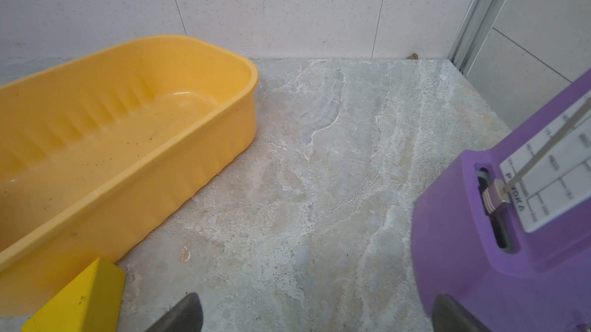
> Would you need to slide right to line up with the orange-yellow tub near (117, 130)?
No.
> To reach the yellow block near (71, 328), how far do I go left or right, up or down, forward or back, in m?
0.133 m left, 0.040 m down, 0.014 m forward.
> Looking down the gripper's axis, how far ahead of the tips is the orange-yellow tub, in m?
0.183 m.
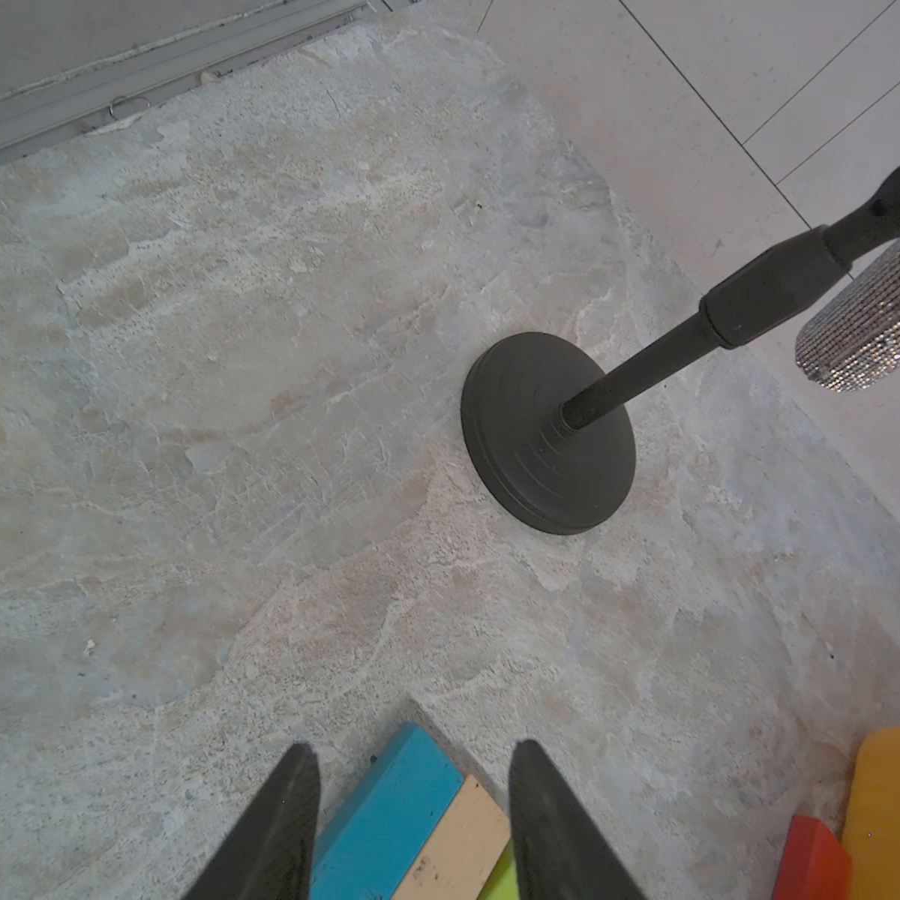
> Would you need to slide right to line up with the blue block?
No.
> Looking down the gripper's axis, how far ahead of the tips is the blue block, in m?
0.043 m.
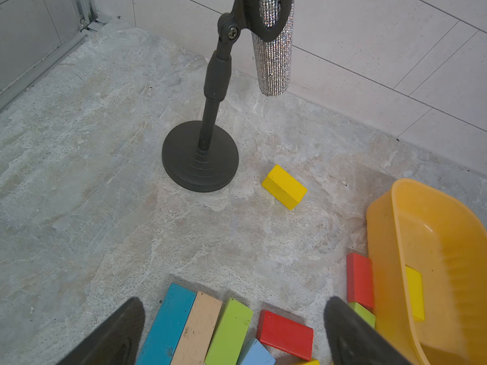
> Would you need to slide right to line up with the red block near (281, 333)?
Yes.
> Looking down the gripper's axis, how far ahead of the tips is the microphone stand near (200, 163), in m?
0.207 m.
